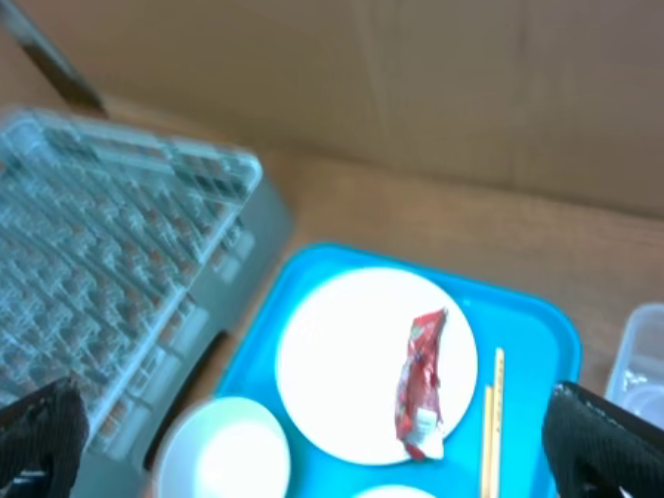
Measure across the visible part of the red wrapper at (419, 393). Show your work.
Real span ≈ 12.2 cm
Opposite edges: (418, 458), (421, 317)
Span in pixels = √((421 - 418)² + (458 - 317)²) = 141 px
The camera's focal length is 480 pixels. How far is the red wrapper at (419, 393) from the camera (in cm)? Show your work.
Distance = focal length · real span / span in pixels = 480 · 12.2 / 141 = 41.5 cm
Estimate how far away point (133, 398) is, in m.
0.425
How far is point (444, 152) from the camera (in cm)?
53.8
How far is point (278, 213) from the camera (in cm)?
54.5
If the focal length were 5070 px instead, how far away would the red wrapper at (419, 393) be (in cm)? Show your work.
Distance = focal length · real span / span in pixels = 5070 · 12.2 / 141 = 438.7 cm
